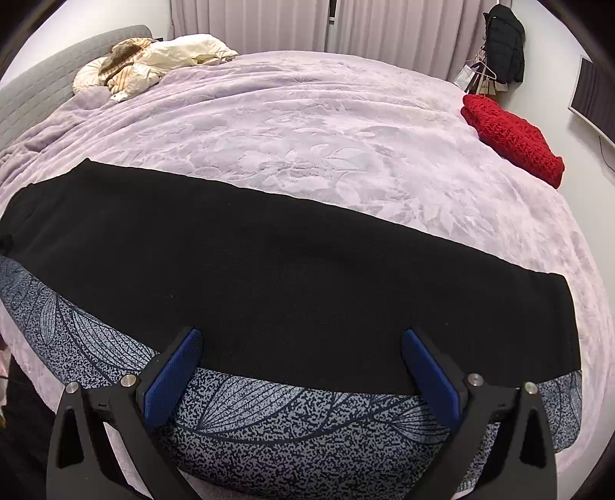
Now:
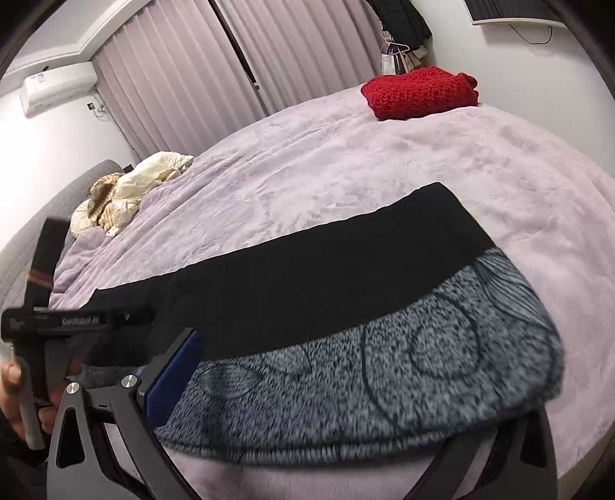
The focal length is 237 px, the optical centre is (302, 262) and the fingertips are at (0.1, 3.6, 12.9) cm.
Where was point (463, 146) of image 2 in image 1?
[554, 231]
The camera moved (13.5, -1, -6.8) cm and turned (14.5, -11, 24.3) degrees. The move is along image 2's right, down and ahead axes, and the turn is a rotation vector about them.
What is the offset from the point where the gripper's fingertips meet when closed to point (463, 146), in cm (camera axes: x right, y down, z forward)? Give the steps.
In image 1: (554, 231)
Lens distortion: too large to triangulate
Depth by eye ≈ 20.1 cm
Right of the camera ≈ 18.5 cm
Down from the camera ≈ -13.3 cm
From the fingertips = (right, down, depth) − fingertips = (18.5, -13.3, 20.1) − (0.1, 3.6, 12.9) = (18.4, -16.9, 7.2) cm
Would the fingertips close on that exact spot? no
